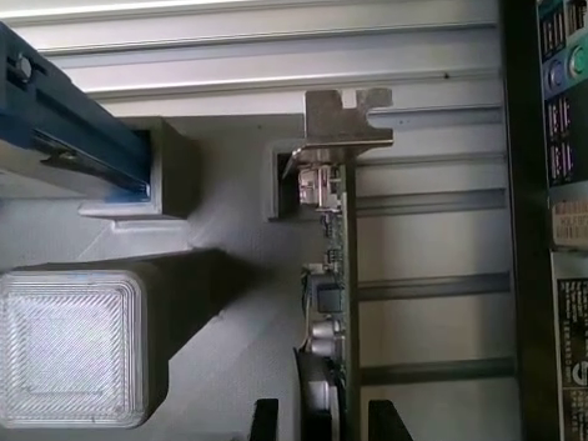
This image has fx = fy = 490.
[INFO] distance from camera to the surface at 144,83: 23.5 cm.
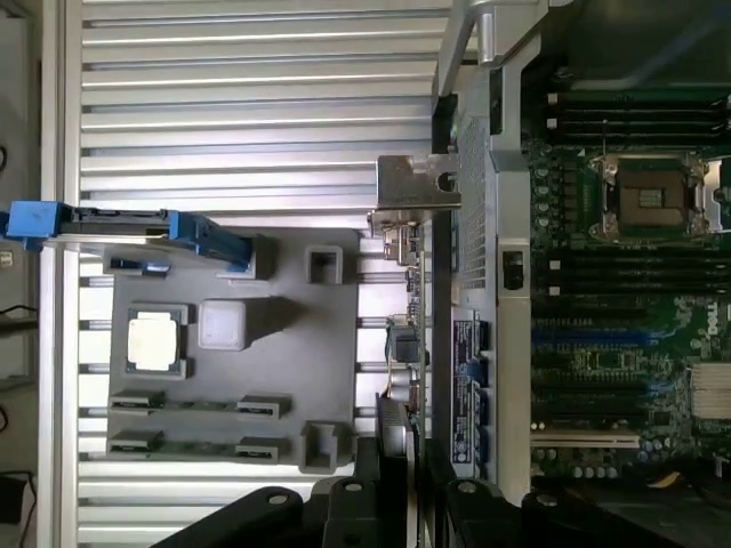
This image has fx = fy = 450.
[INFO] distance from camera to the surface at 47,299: 40.8 cm.
